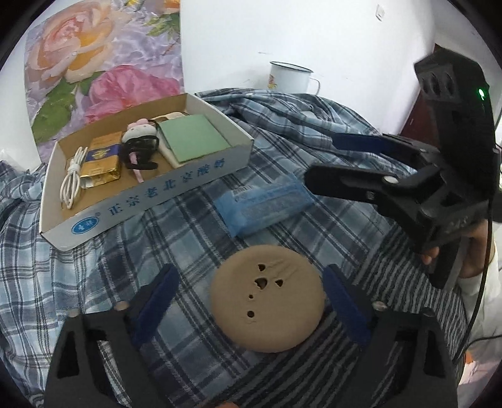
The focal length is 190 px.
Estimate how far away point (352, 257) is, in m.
0.162
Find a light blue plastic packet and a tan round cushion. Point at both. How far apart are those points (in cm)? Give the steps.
Light blue plastic packet: pixel (250, 208), depth ≈ 15.5 cm
Tan round cushion: pixel (267, 293), depth ≈ 12.1 cm
Offset across the image ≈ 5.9 cm
Depth offset = 15.5 − 12.1 = 3.4 cm
Straight-line distance = √(offset across the image² + depth offset²) = √(5.9² + 3.4²) = 6.8 cm
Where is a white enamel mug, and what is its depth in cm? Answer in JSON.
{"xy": [288, 78], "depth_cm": 34.4}
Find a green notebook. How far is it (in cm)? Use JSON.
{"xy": [190, 136], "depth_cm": 21.9}
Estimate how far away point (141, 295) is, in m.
0.073
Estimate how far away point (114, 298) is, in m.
0.111
